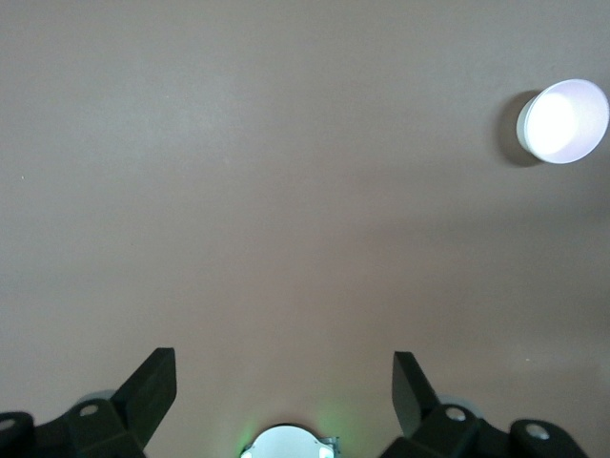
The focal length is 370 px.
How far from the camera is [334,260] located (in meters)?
0.644

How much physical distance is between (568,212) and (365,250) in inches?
13.77

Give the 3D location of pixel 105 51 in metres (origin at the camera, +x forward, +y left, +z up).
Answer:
(0.569, 0.315, 0.283)

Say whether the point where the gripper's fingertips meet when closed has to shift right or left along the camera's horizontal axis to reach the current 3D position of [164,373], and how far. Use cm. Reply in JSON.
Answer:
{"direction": "left", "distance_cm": 4.5}

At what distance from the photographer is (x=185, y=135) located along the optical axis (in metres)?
0.597

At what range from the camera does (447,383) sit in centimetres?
69.8

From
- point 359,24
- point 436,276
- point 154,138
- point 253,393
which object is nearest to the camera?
point 359,24

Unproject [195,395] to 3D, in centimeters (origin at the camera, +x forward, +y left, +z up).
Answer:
(70.8, 21.6, -31.3)

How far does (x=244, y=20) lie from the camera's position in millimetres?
558

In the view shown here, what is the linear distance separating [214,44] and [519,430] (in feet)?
2.013

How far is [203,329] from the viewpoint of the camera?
0.676 meters

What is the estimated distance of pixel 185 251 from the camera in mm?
641

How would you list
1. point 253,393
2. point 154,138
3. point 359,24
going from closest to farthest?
point 359,24
point 154,138
point 253,393

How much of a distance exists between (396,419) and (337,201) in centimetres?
44.4

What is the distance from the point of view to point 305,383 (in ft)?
2.296

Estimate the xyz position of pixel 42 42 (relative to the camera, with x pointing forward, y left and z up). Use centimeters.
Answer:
(56.6, 41.0, 29.4)

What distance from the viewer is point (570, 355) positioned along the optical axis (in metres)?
0.683

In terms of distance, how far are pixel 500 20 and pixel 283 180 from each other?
0.413 m

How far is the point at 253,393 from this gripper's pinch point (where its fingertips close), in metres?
0.603

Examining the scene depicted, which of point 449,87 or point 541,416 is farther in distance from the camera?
point 541,416

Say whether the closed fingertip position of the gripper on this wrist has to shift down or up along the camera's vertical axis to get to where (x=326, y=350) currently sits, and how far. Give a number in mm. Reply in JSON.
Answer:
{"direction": "down", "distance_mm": 155}

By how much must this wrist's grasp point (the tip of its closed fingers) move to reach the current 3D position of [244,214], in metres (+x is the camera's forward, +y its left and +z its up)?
(0.461, 0.097, 0.094)

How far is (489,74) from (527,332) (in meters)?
0.457

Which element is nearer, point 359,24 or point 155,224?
point 359,24

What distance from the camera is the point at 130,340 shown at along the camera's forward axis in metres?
0.682

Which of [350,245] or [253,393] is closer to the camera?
[350,245]

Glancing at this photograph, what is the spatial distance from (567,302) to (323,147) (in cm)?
51.8
